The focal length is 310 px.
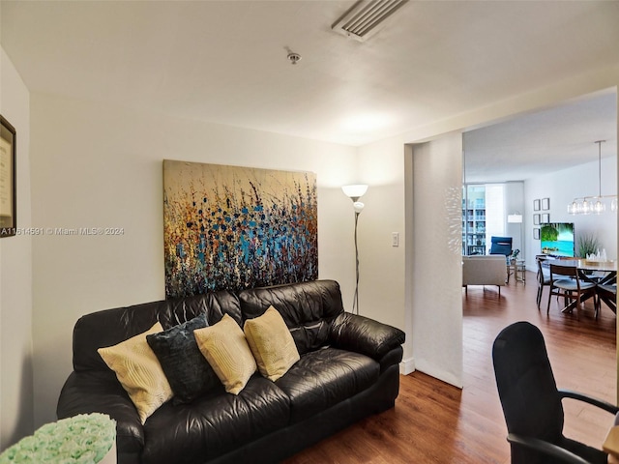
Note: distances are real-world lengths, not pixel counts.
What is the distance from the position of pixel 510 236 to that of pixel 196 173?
9.30 metres

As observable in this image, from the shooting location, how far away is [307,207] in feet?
10.8

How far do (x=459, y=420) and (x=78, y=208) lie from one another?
10.5ft

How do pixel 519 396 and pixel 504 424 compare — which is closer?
pixel 519 396

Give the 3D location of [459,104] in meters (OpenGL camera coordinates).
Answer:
(1.16, 0.98, -2.43)

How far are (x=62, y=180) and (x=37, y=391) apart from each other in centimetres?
141

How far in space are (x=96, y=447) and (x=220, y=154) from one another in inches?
90.1

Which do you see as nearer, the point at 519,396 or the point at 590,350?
the point at 519,396

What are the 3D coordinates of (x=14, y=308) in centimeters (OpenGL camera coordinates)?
(-157, -41, -168)

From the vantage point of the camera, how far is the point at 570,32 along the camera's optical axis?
4.92ft

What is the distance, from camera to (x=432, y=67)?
182 cm

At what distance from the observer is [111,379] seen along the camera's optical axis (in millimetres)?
1883

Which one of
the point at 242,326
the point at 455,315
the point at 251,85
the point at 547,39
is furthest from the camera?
the point at 455,315

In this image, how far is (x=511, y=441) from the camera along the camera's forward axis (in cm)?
123

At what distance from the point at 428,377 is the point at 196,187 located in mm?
2845

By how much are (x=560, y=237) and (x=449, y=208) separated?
5.89m

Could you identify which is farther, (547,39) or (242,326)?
(242,326)

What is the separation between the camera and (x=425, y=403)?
8.65 ft

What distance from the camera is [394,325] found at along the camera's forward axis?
3.25 m

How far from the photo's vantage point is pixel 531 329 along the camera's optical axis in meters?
1.51

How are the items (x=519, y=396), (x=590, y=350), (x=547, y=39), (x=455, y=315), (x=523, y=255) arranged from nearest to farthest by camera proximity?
1. (x=519, y=396)
2. (x=547, y=39)
3. (x=455, y=315)
4. (x=590, y=350)
5. (x=523, y=255)

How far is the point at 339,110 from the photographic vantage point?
2.53m

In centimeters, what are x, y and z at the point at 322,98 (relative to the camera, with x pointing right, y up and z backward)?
(9, 97, -227)
